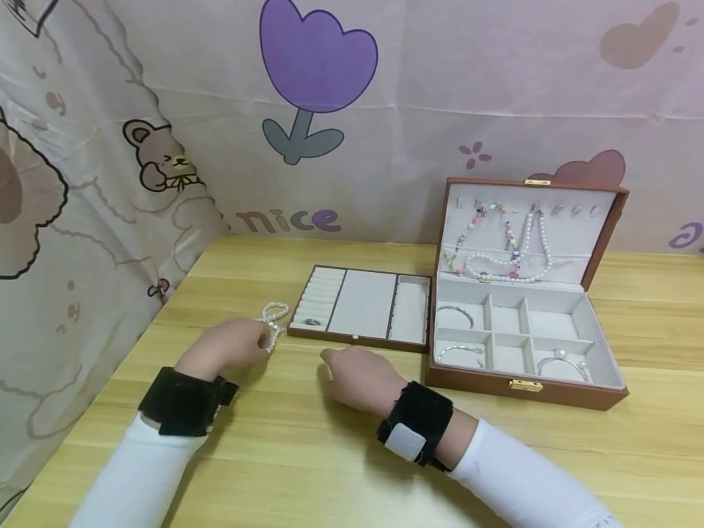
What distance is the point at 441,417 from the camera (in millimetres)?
314

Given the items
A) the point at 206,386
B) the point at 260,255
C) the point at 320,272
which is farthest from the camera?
the point at 260,255

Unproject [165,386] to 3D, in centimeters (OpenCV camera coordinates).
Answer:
(-18.4, 13.4, 34.8)

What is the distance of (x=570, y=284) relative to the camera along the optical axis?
50.7 cm

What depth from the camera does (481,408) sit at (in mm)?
429

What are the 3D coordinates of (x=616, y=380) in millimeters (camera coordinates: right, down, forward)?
(317, 155, 391)

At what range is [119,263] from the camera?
0.510 metres

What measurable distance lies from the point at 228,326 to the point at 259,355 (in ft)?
0.192

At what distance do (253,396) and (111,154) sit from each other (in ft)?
1.353

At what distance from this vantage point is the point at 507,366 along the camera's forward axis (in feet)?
1.539

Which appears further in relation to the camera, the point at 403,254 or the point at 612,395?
the point at 403,254

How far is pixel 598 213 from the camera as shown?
17.97 inches

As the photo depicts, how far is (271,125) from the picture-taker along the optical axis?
0.497 metres

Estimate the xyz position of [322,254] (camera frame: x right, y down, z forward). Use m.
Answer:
(-0.055, -0.019, 0.652)

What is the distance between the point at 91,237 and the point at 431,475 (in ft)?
1.762

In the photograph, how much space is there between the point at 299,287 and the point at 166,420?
0.294m

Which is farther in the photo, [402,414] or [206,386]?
[206,386]

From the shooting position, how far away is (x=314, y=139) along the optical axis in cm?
50.9

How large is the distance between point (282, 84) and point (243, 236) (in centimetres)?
36.6

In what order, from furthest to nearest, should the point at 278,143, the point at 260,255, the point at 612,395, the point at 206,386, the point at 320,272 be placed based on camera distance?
the point at 260,255
the point at 320,272
the point at 278,143
the point at 612,395
the point at 206,386

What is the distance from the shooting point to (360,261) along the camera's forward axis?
25.15 inches

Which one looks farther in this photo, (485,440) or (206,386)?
(206,386)

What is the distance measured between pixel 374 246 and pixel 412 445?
43.8 centimetres
